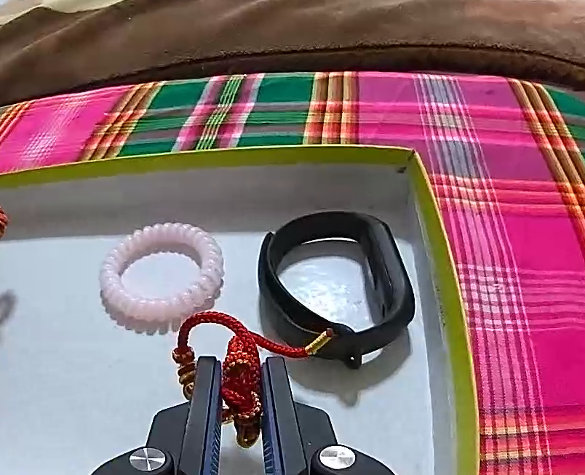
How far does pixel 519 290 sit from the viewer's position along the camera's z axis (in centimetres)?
17.1

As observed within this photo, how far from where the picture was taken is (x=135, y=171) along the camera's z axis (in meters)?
0.20

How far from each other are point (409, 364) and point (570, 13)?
2.360ft

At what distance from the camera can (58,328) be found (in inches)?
6.70

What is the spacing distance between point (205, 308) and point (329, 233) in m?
0.06

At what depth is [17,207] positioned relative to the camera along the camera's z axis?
21.3 centimetres

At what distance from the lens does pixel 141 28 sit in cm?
60.6

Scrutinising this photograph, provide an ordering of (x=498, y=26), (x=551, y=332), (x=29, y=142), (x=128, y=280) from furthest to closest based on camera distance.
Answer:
(x=498, y=26) → (x=29, y=142) → (x=128, y=280) → (x=551, y=332)

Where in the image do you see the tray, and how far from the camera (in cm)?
(431, 225), 16.2 cm

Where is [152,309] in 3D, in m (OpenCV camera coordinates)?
(-0.055, 0.028, 0.170)

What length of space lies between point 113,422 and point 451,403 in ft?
0.38

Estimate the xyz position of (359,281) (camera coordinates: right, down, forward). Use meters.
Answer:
(0.027, 0.018, 0.178)

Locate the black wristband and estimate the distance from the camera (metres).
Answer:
(338, 274), 0.181 metres

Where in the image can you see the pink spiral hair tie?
[161, 274]

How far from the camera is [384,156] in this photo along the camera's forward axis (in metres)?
0.19

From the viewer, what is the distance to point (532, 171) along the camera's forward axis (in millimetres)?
221

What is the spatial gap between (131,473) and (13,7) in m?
1.00

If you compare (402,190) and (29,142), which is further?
(29,142)

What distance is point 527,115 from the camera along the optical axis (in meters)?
0.26

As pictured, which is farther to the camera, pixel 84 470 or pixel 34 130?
pixel 34 130

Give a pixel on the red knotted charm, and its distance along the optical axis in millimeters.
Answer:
[240, 383], 113 millimeters
